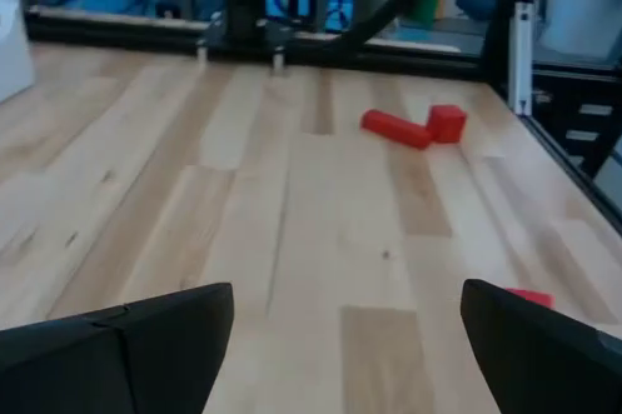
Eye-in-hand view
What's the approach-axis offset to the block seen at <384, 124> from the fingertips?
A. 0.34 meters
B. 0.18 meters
A
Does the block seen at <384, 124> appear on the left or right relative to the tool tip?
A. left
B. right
B
